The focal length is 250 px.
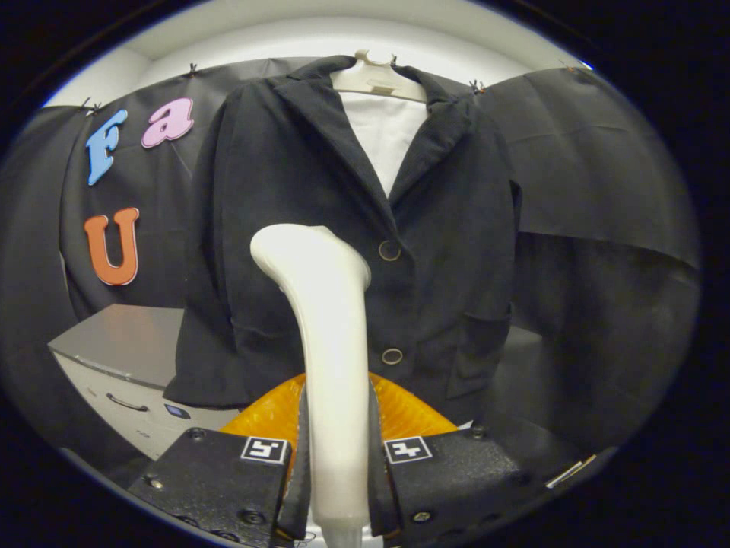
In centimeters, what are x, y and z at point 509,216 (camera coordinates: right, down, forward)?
(19.5, -8.8, 27.8)

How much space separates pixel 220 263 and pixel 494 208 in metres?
0.338

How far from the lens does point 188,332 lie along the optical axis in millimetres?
261

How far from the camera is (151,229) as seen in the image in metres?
0.518

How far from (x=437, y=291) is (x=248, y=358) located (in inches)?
8.79

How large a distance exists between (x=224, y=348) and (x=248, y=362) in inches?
3.00

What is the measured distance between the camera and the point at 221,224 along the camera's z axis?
0.227m

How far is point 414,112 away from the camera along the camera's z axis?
238mm

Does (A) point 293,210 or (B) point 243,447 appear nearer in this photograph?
(B) point 243,447

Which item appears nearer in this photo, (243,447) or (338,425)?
(243,447)

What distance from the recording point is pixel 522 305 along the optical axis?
78.3cm

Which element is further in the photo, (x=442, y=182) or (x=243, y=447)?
(x=442, y=182)

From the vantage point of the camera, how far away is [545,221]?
58.7 centimetres

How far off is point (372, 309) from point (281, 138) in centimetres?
22.4

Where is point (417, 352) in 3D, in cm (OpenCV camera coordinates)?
(5.9, 9.8, 25.6)

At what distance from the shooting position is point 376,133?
9.20 inches

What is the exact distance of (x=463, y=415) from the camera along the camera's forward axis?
0.296 m

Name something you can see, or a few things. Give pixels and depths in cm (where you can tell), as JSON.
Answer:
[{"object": "white shirt", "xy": [384, 137], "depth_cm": 23.6}, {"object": "black jacket", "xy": [305, 190], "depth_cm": 21.9}, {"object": "white garment steamer", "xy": [325, 304]}, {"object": "white hanger", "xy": [377, 77]}, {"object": "grey-topped white cabinet", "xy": [122, 351]}]
